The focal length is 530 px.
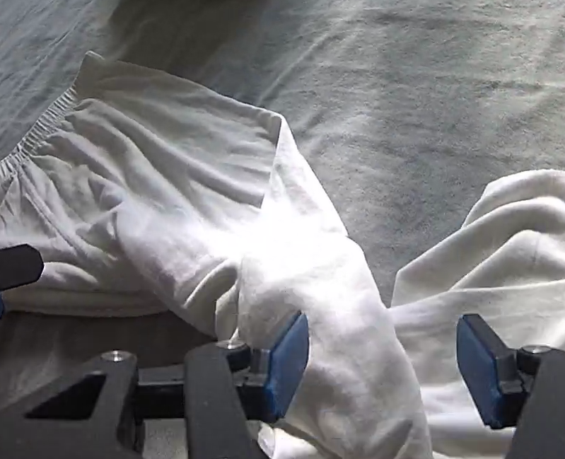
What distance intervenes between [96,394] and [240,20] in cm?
36.8

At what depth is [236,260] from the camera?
0.232 m

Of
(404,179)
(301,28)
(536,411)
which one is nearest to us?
(536,411)

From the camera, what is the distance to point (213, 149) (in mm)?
322

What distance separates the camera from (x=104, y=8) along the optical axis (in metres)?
0.499

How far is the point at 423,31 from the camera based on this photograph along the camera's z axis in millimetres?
324

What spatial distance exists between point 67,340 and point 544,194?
0.871 ft

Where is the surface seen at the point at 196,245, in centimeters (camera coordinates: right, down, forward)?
(-4.2, 0.8, 25.1)

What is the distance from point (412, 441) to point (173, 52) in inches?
13.51

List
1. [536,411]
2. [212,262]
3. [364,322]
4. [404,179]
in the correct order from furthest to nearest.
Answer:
[404,179] → [212,262] → [364,322] → [536,411]

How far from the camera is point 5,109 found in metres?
0.453

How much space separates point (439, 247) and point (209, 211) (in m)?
0.126

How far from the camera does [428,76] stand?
0.987 ft

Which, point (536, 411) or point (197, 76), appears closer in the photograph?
point (536, 411)

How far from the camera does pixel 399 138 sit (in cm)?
28.0

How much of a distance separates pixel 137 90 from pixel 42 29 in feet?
0.827

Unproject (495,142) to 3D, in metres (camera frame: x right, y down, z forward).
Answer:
(0.111, -0.046, 0.258)

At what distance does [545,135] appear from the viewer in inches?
9.83

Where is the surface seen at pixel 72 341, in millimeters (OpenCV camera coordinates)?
(-121, 64, 278)

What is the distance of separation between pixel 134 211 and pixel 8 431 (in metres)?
0.225

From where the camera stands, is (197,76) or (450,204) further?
(197,76)

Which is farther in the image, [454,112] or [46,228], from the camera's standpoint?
[46,228]

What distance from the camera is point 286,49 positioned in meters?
0.357
